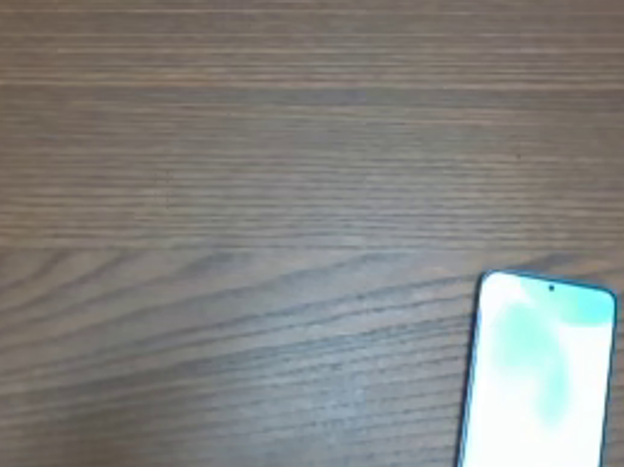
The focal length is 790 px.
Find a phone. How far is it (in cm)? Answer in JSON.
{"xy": [543, 338], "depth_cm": 41.3}
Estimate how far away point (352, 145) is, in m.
0.425
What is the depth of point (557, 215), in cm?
43.1
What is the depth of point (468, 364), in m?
0.415
